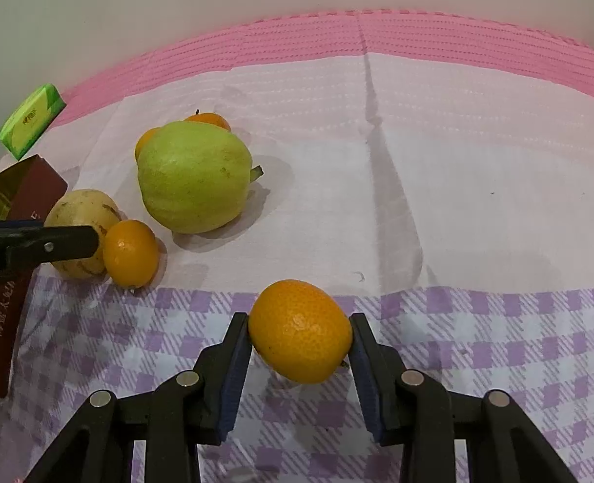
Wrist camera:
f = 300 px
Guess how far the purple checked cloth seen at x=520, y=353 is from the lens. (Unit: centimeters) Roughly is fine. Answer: 11 cm
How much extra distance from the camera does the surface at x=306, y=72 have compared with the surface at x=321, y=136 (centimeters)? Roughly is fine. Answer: 5 cm
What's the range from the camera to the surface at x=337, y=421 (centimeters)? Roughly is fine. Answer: 12 cm
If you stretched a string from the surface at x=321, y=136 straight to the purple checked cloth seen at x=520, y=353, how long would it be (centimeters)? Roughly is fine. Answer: 18 cm
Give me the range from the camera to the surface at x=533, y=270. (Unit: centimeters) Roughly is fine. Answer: 13 cm
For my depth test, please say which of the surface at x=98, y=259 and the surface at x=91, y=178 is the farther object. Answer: The surface at x=91, y=178
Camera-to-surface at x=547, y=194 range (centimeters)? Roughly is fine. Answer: 15 cm
